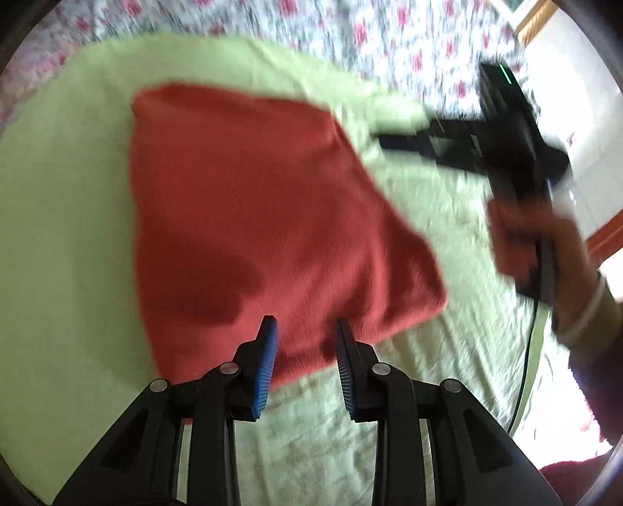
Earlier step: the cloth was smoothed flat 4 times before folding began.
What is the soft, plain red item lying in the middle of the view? A folded cloth
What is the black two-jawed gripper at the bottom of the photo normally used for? It is used to grasp and hold objects.
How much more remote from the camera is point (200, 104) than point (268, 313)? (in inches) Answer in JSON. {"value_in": 1.9}
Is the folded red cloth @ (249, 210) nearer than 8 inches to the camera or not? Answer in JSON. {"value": true}
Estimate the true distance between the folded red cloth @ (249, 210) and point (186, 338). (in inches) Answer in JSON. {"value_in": 3.8}
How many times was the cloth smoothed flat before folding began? 4 times
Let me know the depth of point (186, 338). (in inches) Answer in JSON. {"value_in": 4.9}
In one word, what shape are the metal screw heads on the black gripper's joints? Round
